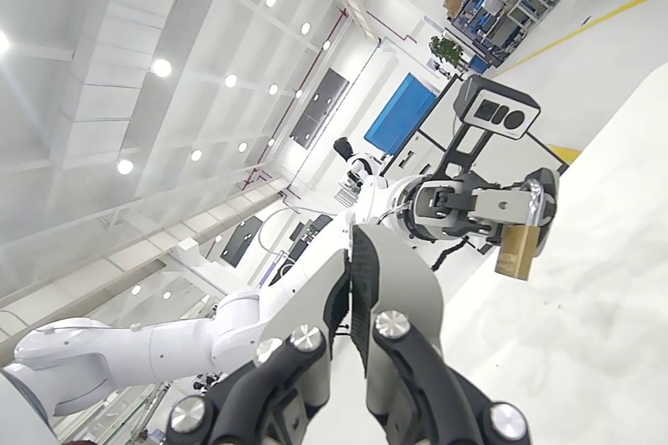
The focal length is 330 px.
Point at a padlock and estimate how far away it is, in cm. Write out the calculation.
Pixel: (522, 237)
Opposite edges: (511, 276), (523, 224)
Size in pixels = sqrt((523 - 511)^2 + (276 - 224)^2) = 53 px
Real size ≈ 3.8 cm
Depth = focal length * real size / size in pixels = 330 * 3.8 / 53 = 23.7 cm
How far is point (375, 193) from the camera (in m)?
0.41
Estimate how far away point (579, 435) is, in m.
0.26
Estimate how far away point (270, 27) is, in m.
4.80
